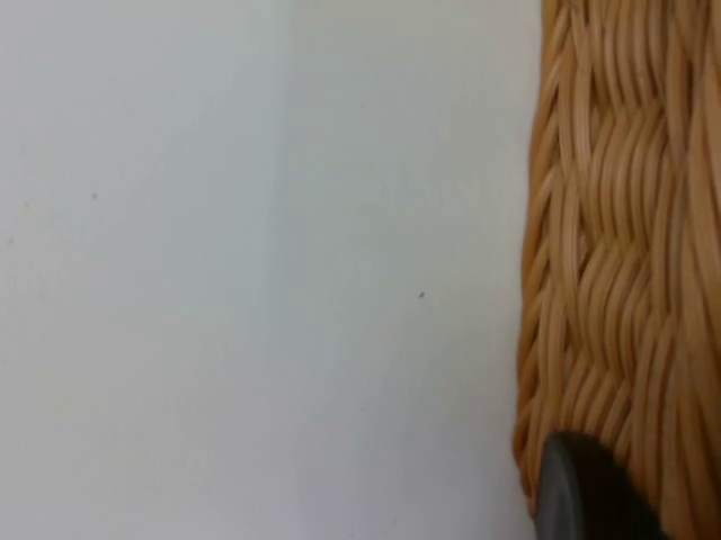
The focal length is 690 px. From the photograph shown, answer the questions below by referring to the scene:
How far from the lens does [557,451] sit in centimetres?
11.0

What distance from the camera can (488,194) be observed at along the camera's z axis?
0.500ft

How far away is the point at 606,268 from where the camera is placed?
0.120m

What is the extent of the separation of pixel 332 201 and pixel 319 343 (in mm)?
29

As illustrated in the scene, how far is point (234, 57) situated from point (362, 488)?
90 millimetres

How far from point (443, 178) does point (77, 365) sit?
81 millimetres

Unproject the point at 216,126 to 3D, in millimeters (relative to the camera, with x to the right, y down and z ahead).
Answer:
(-27, -29, 127)

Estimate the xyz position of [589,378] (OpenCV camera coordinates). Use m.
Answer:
(0.040, 0.017, 0.123)

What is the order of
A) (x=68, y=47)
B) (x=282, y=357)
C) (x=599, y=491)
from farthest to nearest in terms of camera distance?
(x=282, y=357) → (x=68, y=47) → (x=599, y=491)

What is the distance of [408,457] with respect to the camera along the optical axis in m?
0.150

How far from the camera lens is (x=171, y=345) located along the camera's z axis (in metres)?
0.126

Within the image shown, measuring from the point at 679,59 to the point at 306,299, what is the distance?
76mm

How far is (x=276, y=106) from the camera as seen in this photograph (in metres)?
0.132

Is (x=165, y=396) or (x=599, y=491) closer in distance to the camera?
(x=599, y=491)

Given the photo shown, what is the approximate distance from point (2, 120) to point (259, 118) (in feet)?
0.141

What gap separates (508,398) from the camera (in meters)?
0.159

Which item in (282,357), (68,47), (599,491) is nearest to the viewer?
(599,491)

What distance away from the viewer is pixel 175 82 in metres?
0.123

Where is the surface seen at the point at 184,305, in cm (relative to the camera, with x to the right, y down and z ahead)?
(-3.3, 0.4, 12.6)

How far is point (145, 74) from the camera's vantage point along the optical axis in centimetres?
12.1

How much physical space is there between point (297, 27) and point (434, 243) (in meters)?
0.052

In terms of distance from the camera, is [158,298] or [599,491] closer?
[599,491]
